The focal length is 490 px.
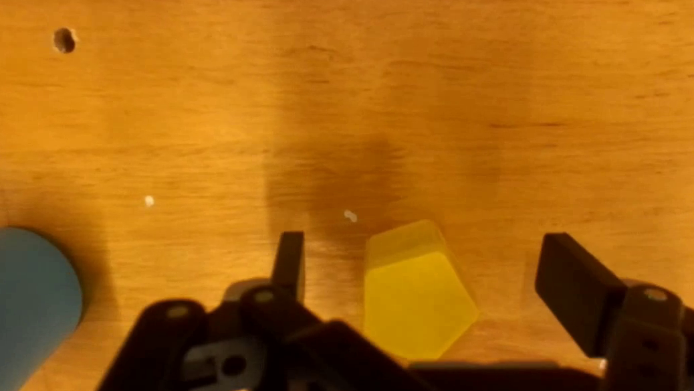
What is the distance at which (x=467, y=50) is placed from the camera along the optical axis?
172 mm

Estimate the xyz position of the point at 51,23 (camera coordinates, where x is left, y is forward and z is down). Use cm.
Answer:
(11.0, 18.3, -6.4)

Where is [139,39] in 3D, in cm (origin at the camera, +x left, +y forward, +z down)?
(7.6, 18.2, -5.7)

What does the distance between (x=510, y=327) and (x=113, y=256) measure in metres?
0.161

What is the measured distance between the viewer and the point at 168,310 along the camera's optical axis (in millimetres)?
106

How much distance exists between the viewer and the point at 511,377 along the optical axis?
94mm

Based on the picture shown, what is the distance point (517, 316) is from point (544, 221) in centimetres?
3.8

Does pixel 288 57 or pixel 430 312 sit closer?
pixel 430 312

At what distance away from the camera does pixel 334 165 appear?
0.603ft

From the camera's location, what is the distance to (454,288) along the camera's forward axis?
0.457 feet

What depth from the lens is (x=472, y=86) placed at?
174 millimetres

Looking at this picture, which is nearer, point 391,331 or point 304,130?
point 391,331

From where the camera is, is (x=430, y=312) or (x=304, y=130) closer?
(x=430, y=312)

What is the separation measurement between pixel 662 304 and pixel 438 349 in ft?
0.188

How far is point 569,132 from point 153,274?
0.551ft

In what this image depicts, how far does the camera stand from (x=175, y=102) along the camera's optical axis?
185 millimetres

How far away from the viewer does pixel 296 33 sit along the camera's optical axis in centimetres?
17.6

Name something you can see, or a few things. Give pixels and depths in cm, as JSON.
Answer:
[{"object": "yellow block", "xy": [418, 304], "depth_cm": 14.1}]
